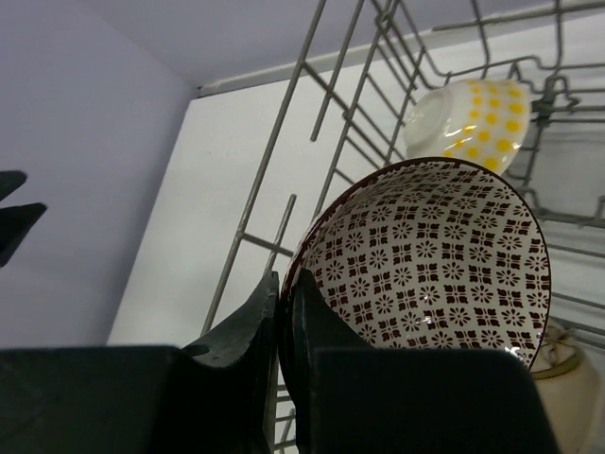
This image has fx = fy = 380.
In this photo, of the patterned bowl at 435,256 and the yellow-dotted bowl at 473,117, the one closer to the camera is the patterned bowl.
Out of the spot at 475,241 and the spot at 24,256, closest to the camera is the spot at 475,241.
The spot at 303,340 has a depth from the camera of 80 millimeters.
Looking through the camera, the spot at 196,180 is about 700 millimeters away.
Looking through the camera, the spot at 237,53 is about 668 millimeters away.
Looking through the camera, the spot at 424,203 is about 172 millimeters away.
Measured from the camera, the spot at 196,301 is 590 millimeters away.
